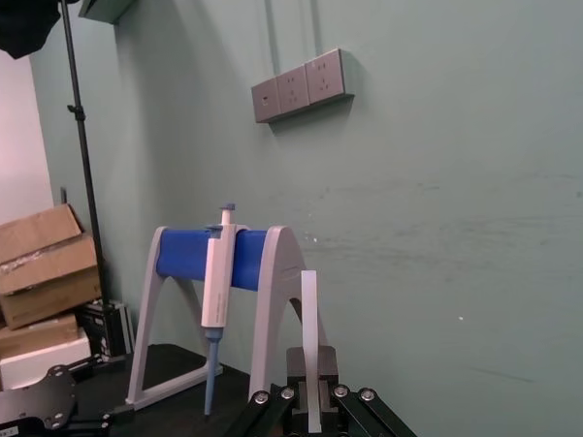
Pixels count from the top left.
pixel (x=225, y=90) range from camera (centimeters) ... 104.0
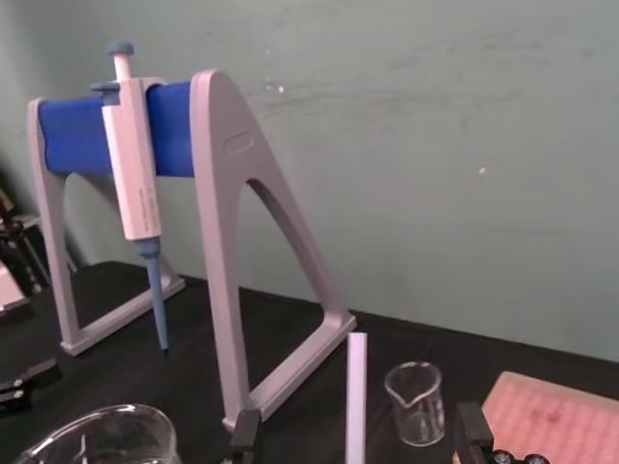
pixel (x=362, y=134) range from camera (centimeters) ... 73.7
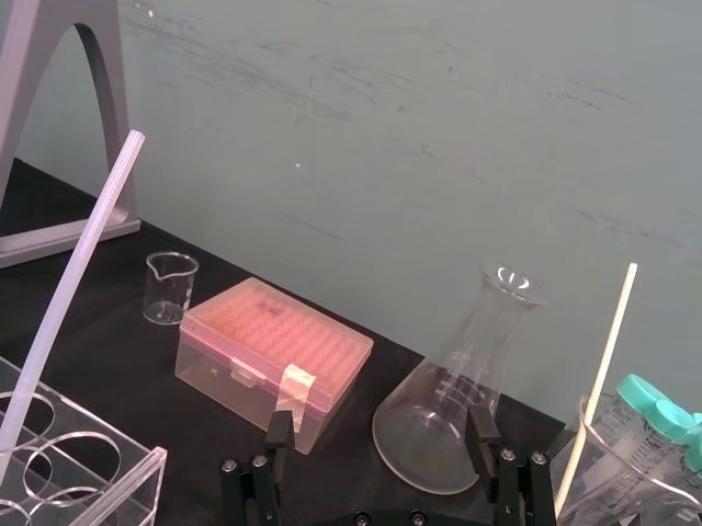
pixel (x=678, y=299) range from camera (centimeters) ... 57.8
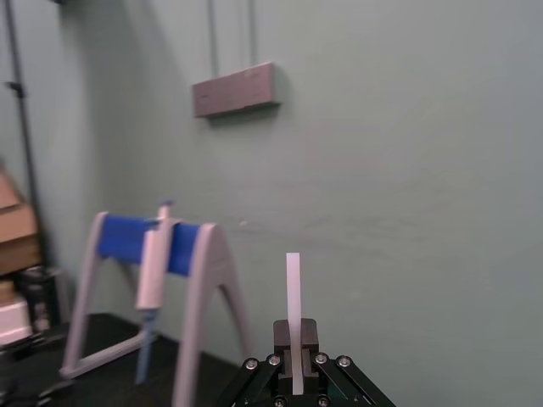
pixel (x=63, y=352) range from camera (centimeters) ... 64.4
